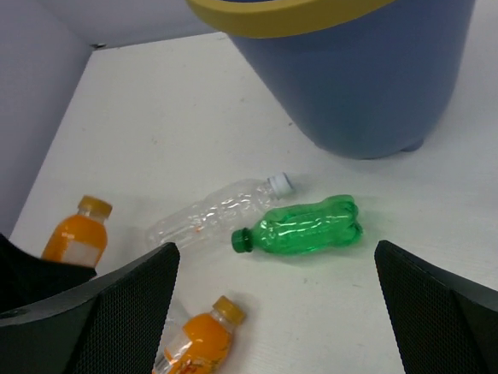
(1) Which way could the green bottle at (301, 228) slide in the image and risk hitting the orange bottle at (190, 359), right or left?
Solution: Left
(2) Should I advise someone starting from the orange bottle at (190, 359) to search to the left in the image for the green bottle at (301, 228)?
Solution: No
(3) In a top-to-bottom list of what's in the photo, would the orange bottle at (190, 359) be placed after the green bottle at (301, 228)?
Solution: Yes
